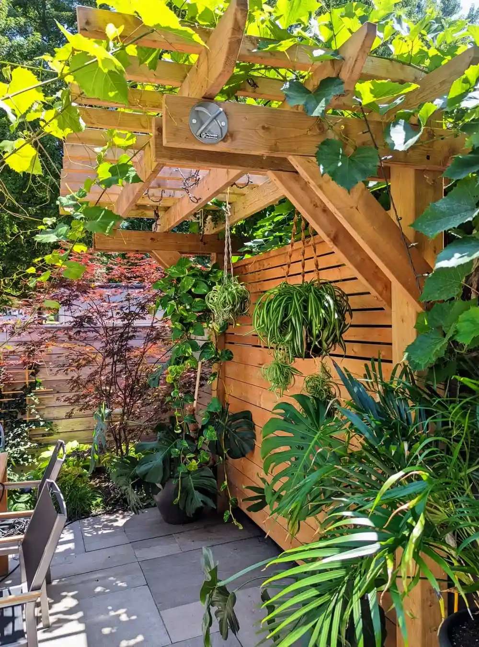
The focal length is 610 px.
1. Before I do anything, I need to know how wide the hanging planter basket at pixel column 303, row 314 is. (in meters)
0.488 meters
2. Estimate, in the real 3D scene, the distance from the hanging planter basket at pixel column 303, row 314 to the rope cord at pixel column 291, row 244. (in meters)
0.575 meters
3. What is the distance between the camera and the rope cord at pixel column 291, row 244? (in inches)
134.4 inches
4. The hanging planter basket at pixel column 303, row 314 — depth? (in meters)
2.997 meters
